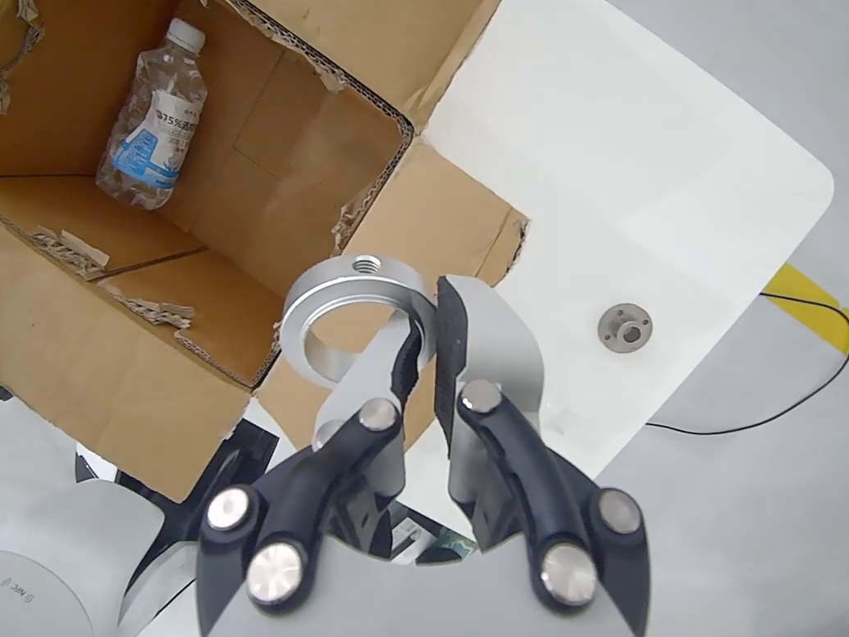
**Question:** Could you tell me the width of the small round metal flange at (625, 327)?
**Answer:** 5.7 cm

**Question:** What is the distance between the camera and the grey round flange at (348, 279)?
**Answer:** 11.7 cm

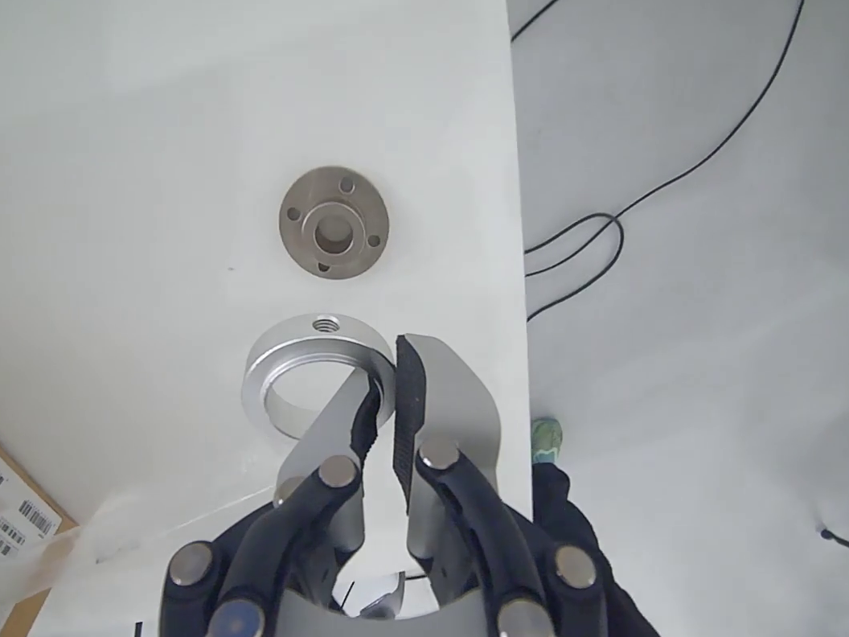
**Question:** Could you tell me the width of the grey steel flange at (334, 220)?
**Answer:** 5.4 cm

**Question:** What is the distance between the camera and the grey steel flange at (334, 220)?
**Answer:** 18.7 cm

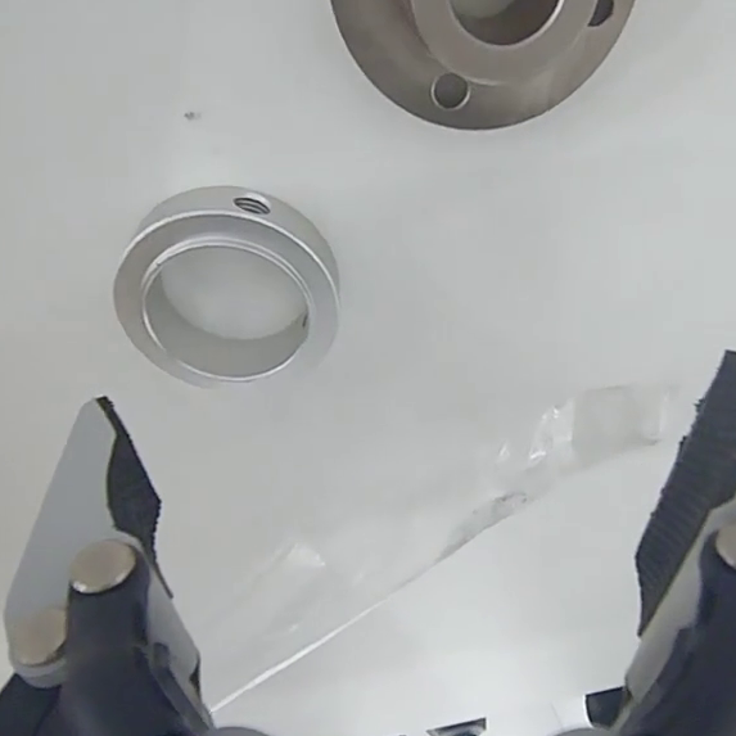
**Question:** Could you tell me the width of the grey round flange at (215, 216)?
**Answer:** 5.1 cm

**Question:** What is the distance between the camera and the grey round flange at (215, 216)?
**Answer:** 13.2 cm

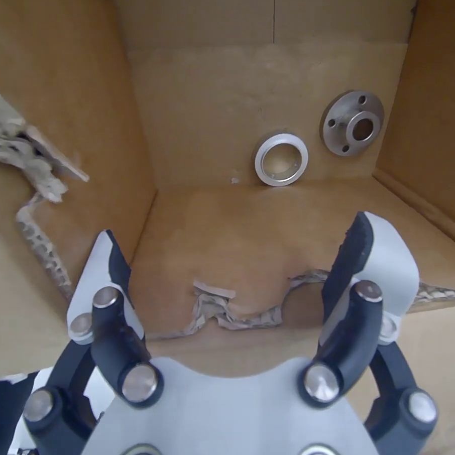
**Question:** Could you tell me the width of the round flange at (351, 124)?
**Answer:** 5.9 cm

**Question:** What is the distance between the camera and the round flange at (351, 124)?
**Answer:** 19.8 cm

